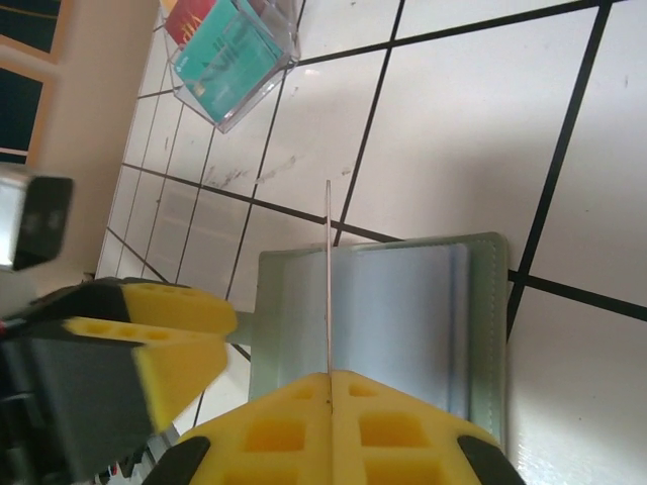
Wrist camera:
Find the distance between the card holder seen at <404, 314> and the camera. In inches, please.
approximately 6.6 in

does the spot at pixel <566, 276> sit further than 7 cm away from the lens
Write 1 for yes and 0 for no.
1

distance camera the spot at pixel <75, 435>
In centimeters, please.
approximately 14.5 cm

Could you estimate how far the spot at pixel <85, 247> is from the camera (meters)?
approximately 0.658 m

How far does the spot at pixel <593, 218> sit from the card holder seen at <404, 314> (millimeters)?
approximately 76 mm

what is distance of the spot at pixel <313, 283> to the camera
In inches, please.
approximately 8.4 in

